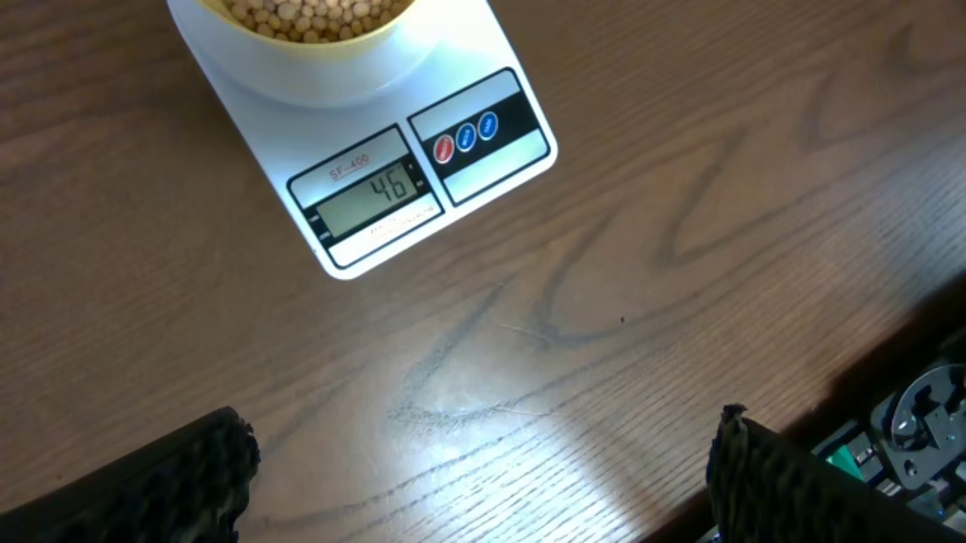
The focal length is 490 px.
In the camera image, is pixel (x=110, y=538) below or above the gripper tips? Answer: below
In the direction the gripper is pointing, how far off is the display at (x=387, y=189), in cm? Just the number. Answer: 19.2
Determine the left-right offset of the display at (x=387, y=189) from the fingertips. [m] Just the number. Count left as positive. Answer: 0.055
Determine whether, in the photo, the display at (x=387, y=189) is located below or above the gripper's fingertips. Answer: above
